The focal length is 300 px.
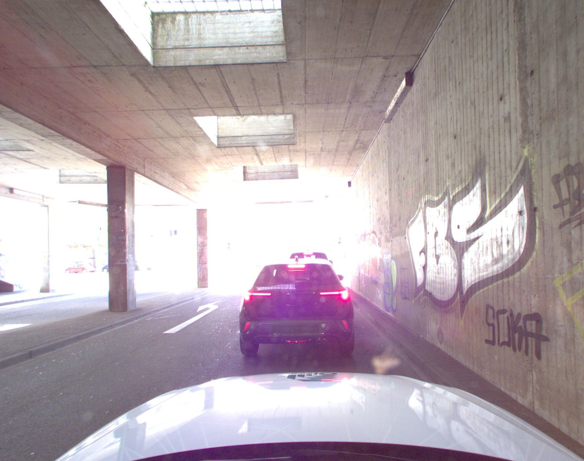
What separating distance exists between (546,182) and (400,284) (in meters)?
4.32

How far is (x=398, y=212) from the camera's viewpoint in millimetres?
6618

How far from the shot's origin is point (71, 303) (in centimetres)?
1175

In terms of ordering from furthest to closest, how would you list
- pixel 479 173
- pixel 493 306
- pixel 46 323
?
pixel 46 323 → pixel 479 173 → pixel 493 306

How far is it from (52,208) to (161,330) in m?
14.3

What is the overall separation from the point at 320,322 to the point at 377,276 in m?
5.02

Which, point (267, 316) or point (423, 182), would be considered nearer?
point (267, 316)

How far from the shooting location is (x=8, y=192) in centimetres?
1451

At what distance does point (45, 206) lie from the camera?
16.5 m

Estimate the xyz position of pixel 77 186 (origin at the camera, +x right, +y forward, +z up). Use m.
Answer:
(-9.22, 13.99, 1.81)

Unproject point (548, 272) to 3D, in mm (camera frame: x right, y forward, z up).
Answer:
(2188, 2445, -358)

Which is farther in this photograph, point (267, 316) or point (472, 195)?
point (267, 316)

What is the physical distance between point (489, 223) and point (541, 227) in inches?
30.9

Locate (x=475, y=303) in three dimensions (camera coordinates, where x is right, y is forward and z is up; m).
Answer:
(2.25, 3.54, -0.88)

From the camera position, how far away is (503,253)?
3.06m

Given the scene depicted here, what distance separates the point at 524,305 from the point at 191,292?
42.7 ft

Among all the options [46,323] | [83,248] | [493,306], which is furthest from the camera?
[83,248]

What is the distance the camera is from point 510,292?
291 centimetres

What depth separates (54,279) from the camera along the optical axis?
648 inches

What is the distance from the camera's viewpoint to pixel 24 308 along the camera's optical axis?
11.1 metres

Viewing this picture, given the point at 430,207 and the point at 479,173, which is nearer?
the point at 479,173

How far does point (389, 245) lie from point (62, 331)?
23.9 ft

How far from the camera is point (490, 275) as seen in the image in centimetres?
326
